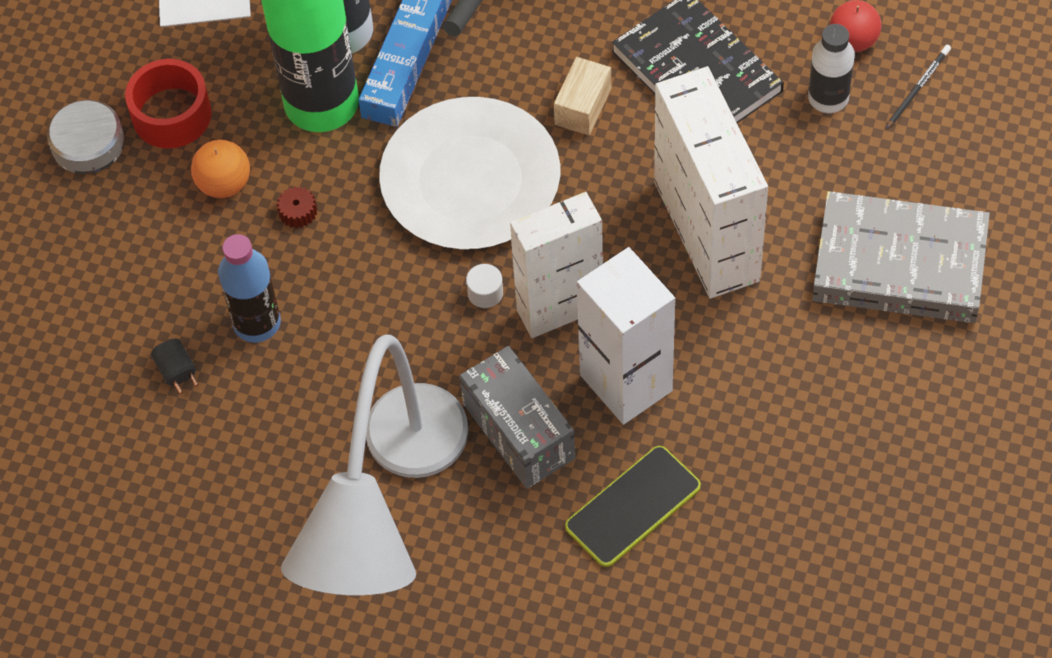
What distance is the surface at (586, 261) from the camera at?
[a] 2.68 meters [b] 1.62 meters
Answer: [a]
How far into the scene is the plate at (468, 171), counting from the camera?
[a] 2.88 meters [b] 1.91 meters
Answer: [a]
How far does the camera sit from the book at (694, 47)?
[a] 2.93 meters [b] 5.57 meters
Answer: [a]
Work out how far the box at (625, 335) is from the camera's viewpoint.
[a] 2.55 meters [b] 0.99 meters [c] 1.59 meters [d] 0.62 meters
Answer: [a]
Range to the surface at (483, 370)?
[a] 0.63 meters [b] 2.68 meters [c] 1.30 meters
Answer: [b]
